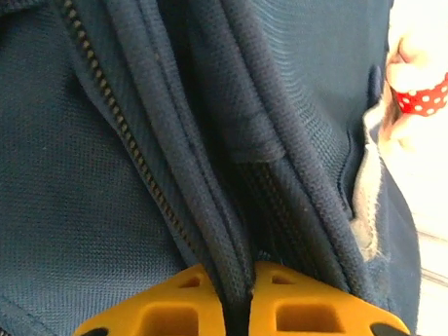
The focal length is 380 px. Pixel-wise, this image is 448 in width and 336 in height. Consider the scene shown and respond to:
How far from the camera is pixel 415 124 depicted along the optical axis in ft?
1.707

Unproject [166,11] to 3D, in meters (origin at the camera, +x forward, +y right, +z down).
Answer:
(0.064, -0.010, -0.027)

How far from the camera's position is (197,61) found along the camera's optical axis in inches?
2.62

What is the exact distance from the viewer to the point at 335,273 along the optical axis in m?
0.077

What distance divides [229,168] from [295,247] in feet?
0.072

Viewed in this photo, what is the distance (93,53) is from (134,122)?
13 mm

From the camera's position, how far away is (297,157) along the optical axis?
7.0 centimetres

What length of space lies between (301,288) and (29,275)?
7.9 cm

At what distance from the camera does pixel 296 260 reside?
0.269ft

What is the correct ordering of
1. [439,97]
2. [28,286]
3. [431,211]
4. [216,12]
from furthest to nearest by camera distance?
[431,211] → [439,97] → [28,286] → [216,12]

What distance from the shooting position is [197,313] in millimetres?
71

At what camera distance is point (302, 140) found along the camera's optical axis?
0.070 metres

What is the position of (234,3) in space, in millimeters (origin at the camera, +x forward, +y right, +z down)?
(61, 2, -27)

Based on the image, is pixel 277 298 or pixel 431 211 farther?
pixel 431 211

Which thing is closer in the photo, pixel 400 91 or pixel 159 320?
pixel 159 320

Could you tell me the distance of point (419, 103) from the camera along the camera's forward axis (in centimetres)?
49.9

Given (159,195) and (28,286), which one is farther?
(28,286)

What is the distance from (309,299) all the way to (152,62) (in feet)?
0.168

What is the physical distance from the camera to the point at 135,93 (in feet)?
0.207

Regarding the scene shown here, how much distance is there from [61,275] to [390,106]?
1.731 ft

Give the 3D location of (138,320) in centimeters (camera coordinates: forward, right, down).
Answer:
(6.8, -1.5, 2.6)

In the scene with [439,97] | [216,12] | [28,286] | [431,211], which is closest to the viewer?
[216,12]

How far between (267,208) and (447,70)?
0.500 m
